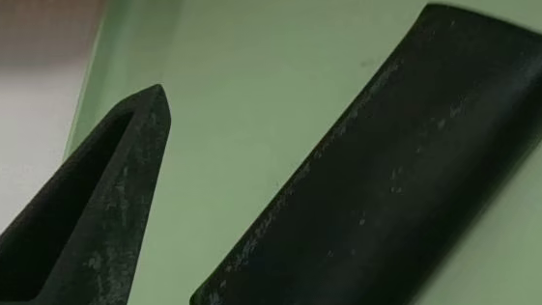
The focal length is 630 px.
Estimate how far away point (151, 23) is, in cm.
34.6
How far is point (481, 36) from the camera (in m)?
0.241
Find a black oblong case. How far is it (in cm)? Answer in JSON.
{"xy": [316, 281], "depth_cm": 23.0}
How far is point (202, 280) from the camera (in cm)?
28.8
